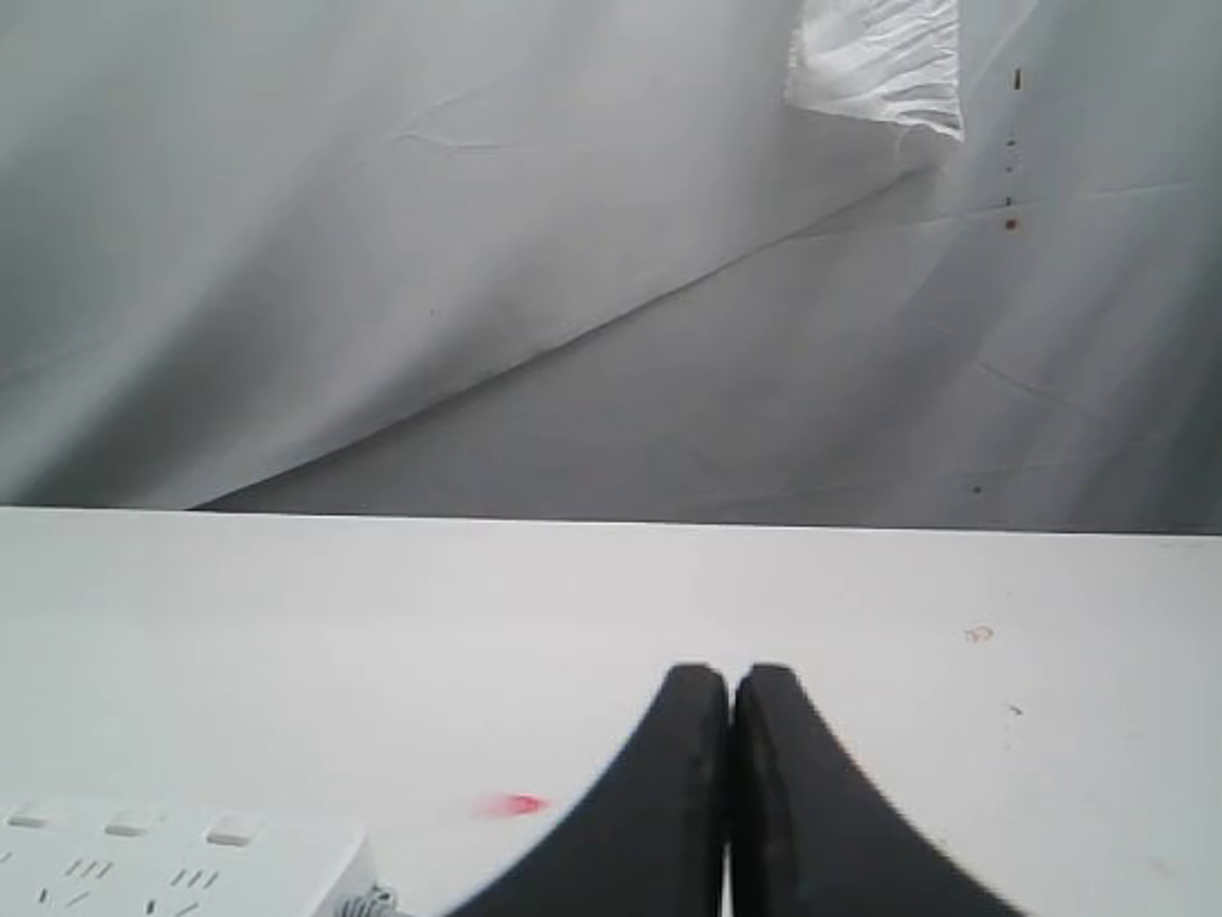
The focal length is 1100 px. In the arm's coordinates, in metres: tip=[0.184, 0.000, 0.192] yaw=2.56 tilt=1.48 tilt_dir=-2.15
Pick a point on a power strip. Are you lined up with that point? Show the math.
Power strip: pixel (191, 906)
Where the gripper would land if lowered vertically: below the image
Error right in the image ≈ -0.187 m
Error up in the image ≈ 0.192 m
Image right, in the arm's axes = (cos(yaw), sin(yaw)) = (cos(2.56), sin(2.56)) = (-0.836, 0.549)
Image up, in the arm's axes = (-sin(yaw), cos(yaw)) = (-0.549, -0.836)
Move = error right × image right + error up × image up = -0.187 × (-0.836, 0.549) + 0.192 × (-0.549, -0.836) = (0.051, -0.263) m
Target = tip + move = (0.184, 0.000) + (0.051, -0.263) = (0.235, -0.263) m
Length of the move = √(0.051² + (-0.263)²) = 0.268 m
Lined up (within 0.02 m)? 0.268 ≥ 0.02, so no
